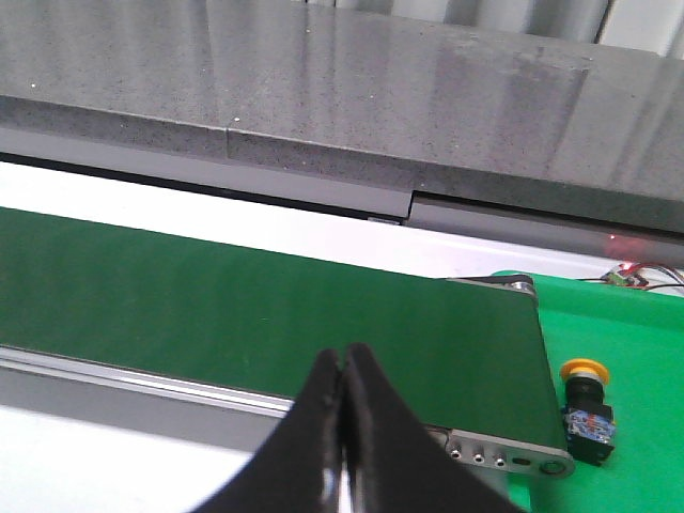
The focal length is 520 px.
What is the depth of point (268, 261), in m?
0.454
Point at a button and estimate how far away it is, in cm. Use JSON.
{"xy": [586, 401], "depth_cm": 41.4}
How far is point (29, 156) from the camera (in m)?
0.668
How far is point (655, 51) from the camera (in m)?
1.049
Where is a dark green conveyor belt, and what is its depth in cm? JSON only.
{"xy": [266, 310], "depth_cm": 40.9}
